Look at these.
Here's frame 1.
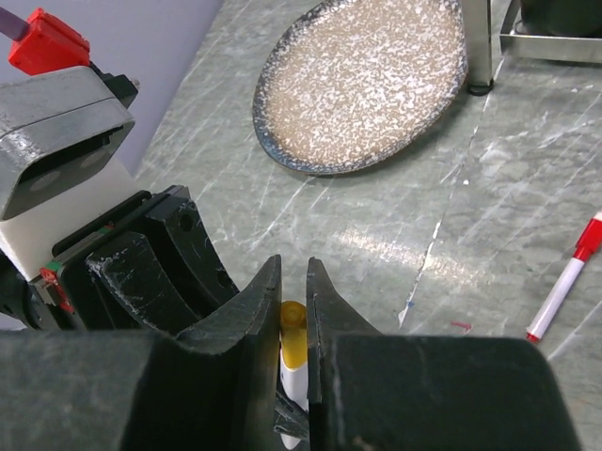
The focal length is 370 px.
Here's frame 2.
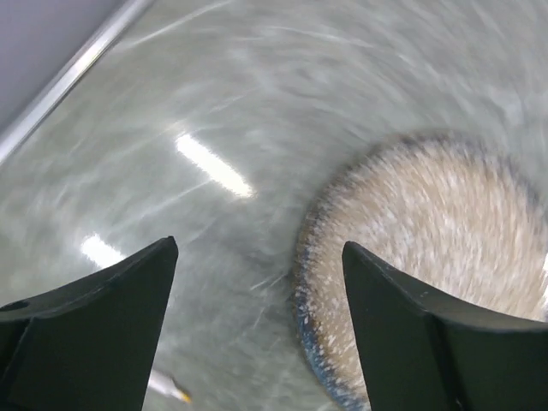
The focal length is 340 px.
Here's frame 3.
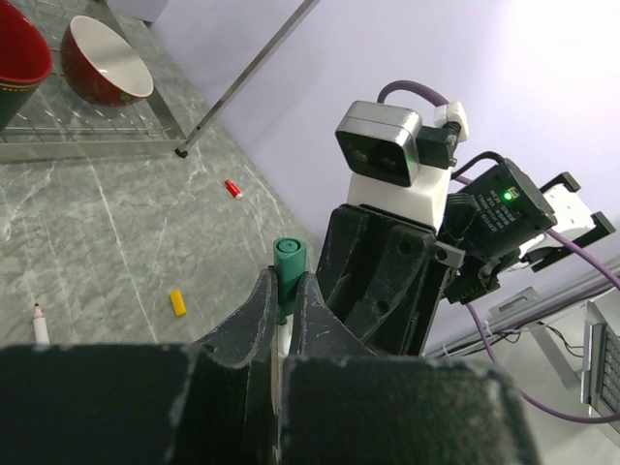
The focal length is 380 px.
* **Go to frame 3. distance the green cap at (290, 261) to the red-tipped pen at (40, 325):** 30.5 cm
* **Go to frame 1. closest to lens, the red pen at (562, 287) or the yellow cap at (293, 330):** the yellow cap
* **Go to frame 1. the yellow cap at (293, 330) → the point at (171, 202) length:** 7.8 cm
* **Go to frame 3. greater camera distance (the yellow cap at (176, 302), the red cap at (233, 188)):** the red cap
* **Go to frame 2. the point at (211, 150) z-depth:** 28.2 cm
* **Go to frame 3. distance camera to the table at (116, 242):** 44.4 cm
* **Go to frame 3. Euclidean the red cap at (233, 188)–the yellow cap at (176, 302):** 29.7 cm
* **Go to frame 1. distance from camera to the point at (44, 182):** 11.4 cm
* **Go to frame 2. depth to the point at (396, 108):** 31.5 cm
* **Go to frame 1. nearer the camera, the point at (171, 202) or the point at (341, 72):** the point at (171, 202)
